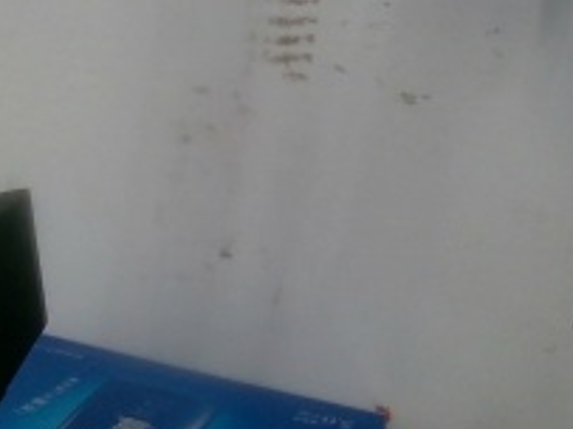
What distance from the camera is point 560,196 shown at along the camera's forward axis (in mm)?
353

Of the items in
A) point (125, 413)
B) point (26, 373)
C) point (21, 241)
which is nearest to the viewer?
point (21, 241)

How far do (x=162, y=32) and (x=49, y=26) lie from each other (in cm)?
7.9

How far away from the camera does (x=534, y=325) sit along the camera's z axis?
0.361 metres

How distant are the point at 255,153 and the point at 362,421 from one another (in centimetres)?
17.0

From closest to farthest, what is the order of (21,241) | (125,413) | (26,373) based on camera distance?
(21,241), (125,413), (26,373)

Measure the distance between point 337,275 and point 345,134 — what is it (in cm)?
8.5

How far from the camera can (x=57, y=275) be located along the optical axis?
403 mm

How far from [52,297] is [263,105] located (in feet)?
0.629

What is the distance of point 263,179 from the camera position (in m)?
0.377

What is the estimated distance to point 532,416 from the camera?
36.5 centimetres

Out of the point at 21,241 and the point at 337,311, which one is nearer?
the point at 21,241

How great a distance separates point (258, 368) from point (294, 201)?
10.7 cm

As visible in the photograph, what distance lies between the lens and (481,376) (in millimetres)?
367

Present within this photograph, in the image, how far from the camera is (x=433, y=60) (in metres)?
0.357

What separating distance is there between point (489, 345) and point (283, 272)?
0.127 m

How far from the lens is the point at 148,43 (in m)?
0.382

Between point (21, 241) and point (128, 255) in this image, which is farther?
point (128, 255)

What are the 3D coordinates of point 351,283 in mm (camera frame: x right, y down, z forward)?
(38, 42, 374)

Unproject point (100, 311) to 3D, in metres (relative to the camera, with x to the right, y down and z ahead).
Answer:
(-0.124, 0.064, 0.400)

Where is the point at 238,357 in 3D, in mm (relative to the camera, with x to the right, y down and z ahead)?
(-31, 90, 388)

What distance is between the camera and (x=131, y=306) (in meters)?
0.397

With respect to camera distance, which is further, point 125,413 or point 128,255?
point 128,255
